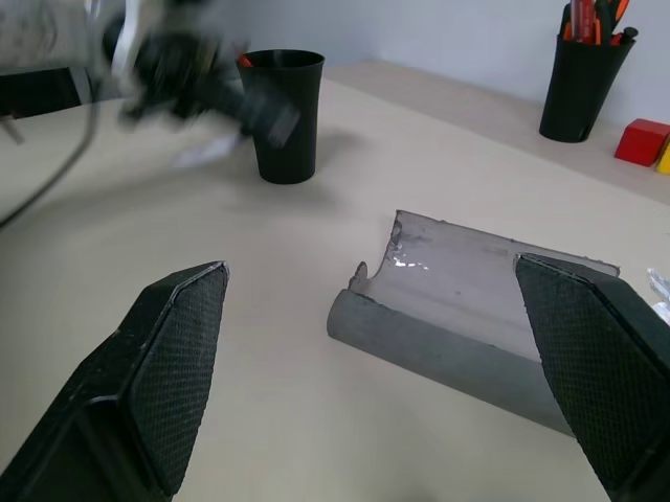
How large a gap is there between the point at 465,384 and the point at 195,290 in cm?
18.8

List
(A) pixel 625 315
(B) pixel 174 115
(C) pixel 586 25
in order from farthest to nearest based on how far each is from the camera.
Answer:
(C) pixel 586 25 → (B) pixel 174 115 → (A) pixel 625 315

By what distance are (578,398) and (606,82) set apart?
54.7cm

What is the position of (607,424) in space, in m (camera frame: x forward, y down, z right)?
(0.067, 0.028, 0.045)

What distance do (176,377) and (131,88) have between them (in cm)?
27.6

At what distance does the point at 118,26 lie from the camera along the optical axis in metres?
0.27

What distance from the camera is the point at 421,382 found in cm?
23.6

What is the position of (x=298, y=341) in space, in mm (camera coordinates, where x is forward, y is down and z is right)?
(258, 56, -21)

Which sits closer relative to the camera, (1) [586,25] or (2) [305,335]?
(2) [305,335]

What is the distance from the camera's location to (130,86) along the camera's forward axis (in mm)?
282

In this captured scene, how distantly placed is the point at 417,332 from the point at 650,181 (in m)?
0.38

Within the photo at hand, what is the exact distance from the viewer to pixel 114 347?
0.06 meters

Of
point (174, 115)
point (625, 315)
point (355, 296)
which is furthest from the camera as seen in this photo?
point (174, 115)

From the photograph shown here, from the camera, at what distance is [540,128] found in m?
0.55

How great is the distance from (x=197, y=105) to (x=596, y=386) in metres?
0.30

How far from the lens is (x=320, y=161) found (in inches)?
18.24

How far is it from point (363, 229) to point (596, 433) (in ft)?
0.95

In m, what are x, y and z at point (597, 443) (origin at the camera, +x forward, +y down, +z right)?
(0.070, 0.033, 0.045)

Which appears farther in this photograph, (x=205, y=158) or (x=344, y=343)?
(x=205, y=158)

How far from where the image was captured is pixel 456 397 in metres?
0.23

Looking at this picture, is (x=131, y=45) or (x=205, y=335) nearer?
(x=205, y=335)

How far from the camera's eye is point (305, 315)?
0.28 m

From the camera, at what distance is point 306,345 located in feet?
0.84
